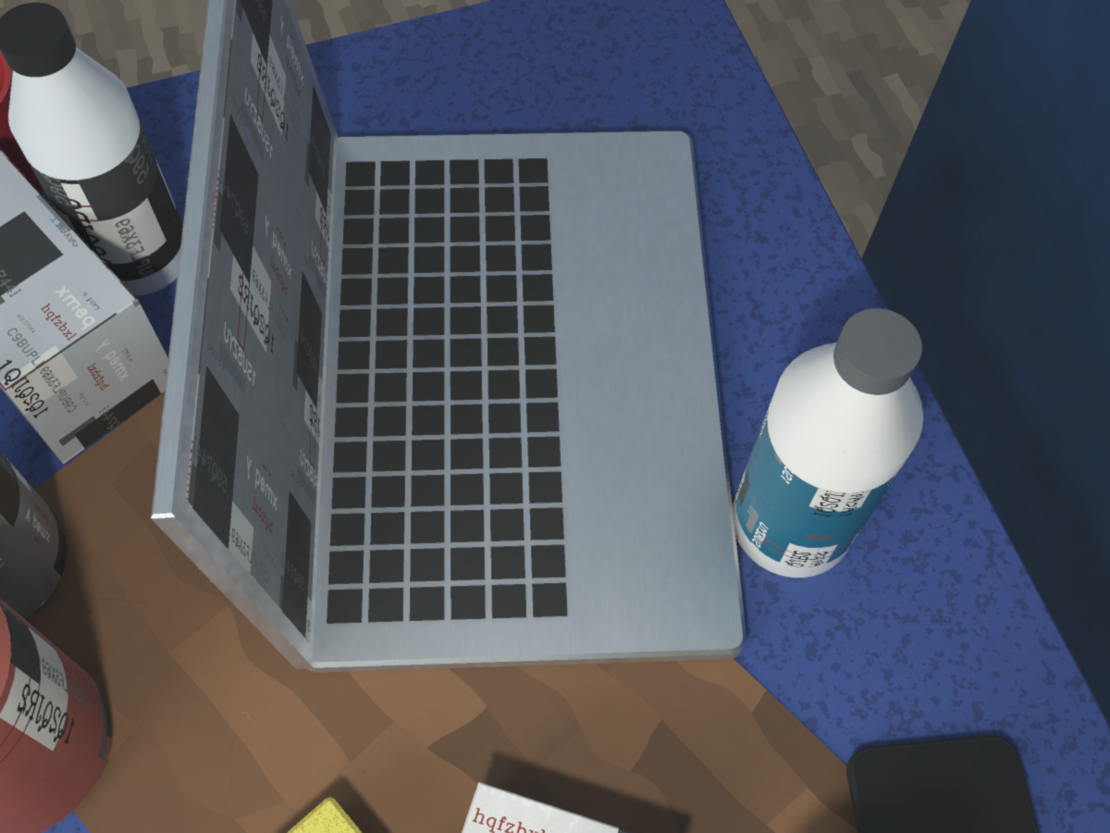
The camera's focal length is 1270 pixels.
**the camera and the bottle seen at (90, 149) more than 0.38 metres apart?
A. No
B. Yes**
B

**Report the depth value at the laptop seen at (441, 383).
A. 0.22 metres
B. 1.09 metres
C. 0.64 metres
D. 0.38 metres**
C

**How much is the distance from the bottle seen at (90, 149) to the surface at (304, 346)?
A. 0.13 metres
B. 0.07 metres**
A

**Depth of the surface at (793, 670) from the viewer?
A. 0.59 metres
B. 1.02 metres**
A

